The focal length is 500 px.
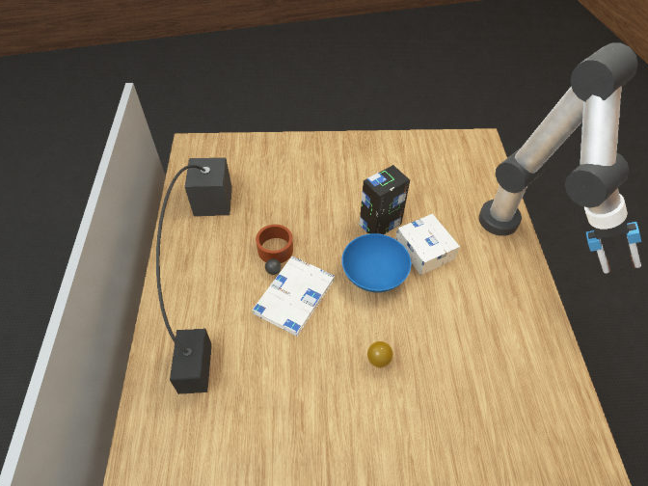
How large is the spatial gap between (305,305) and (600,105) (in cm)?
73.9

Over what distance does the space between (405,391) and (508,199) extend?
21.58 inches

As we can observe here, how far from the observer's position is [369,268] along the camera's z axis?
1264 millimetres

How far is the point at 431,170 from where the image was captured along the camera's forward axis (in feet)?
4.865

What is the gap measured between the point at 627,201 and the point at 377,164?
58.92 inches

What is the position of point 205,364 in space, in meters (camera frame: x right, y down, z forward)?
(-0.246, 0.253, 1.069)

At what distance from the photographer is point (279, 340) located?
1.149 m

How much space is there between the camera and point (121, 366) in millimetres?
1280

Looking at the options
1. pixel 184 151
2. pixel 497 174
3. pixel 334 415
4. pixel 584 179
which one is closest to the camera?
pixel 584 179

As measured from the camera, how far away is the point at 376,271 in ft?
4.130

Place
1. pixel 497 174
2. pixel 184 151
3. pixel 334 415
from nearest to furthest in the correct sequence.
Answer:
1. pixel 334 415
2. pixel 497 174
3. pixel 184 151

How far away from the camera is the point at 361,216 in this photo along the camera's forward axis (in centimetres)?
132.1

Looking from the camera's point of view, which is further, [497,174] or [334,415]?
[497,174]

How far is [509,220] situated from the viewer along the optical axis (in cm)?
131.8

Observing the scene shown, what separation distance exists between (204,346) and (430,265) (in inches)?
22.23

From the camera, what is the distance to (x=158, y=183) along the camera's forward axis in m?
1.648

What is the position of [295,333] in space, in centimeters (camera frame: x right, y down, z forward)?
(-6.4, 20.5, 115.2)

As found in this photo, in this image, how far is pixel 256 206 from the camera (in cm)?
139.2

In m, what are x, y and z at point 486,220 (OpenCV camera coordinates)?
(0.433, -0.060, 1.323)

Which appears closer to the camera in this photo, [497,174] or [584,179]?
[584,179]

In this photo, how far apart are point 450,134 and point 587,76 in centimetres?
67.6

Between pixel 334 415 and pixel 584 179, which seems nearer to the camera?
pixel 584 179

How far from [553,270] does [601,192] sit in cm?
122.7
